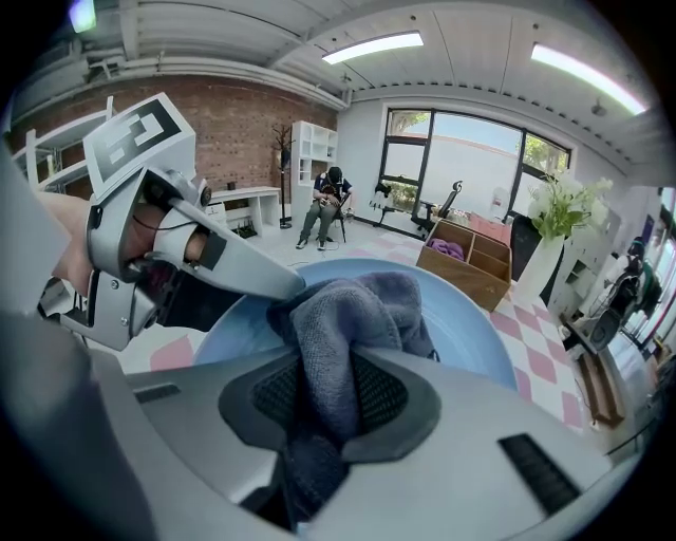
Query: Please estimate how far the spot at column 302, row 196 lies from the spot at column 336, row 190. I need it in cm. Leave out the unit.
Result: 97.0
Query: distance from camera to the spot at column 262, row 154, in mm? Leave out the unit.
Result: 2237
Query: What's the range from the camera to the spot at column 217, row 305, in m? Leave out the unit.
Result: 0.106
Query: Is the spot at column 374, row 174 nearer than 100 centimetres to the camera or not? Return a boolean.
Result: False
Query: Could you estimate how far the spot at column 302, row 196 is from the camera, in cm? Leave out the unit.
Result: 276.9
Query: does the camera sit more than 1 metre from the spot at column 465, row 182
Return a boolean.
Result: True
